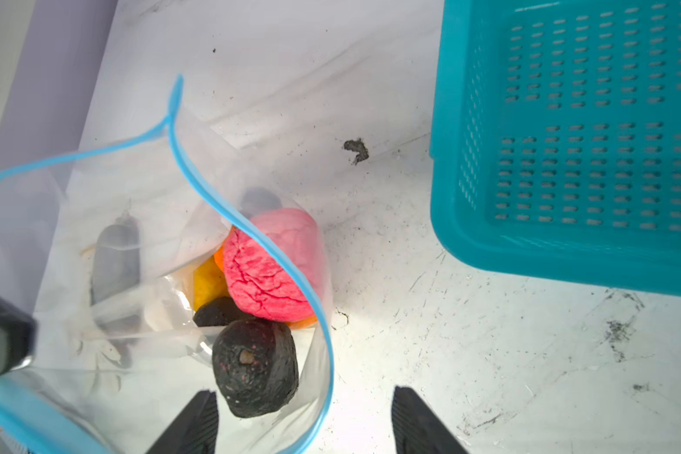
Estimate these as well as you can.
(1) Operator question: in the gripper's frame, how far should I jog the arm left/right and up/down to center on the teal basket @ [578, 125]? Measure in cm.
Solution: Right by 23.1 centimeters / up by 5.5 centimeters.
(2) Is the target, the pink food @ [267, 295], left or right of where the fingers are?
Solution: Left.
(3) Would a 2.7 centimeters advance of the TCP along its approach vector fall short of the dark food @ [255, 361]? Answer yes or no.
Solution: Yes.
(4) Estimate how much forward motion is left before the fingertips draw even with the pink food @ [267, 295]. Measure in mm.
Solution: Around 69 millimeters.
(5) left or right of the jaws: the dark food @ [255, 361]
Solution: Left.
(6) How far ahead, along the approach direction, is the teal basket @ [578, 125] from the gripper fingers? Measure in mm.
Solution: Around 189 millimeters.
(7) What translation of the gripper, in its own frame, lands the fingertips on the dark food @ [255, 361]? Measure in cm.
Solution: Left by 2.4 centimeters / down by 4.4 centimeters / forward by 5.4 centimeters.
